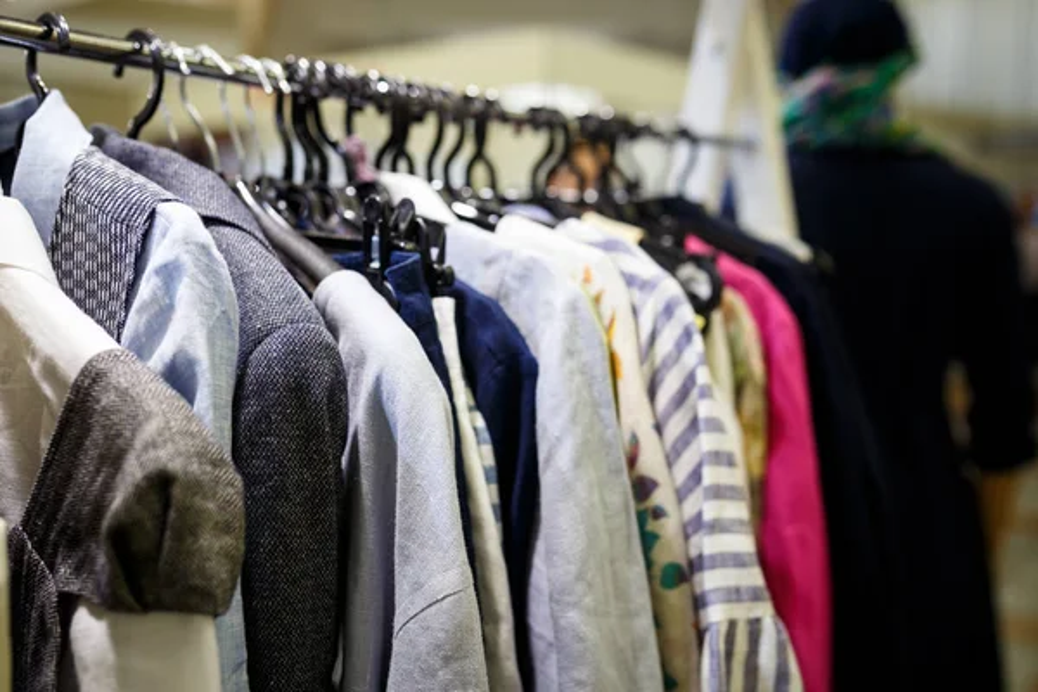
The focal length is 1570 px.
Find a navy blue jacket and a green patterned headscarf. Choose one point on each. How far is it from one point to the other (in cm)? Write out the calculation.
Navy blue jacket: at (507, 433), depth ~ 174.7 cm
Green patterned headscarf: at (848, 108), depth ~ 286.5 cm
Offset in the image plane ~ 81.3 cm
Depth offset = 286.5 - 174.7 = 111.8 cm
Total distance = sqrt(offset in the image plane**2 + depth offset**2) = sqrt(81.3**2 + 111.8**2) = 138.2 cm
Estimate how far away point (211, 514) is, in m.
1.310
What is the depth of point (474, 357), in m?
1.745
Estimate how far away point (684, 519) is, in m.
1.831
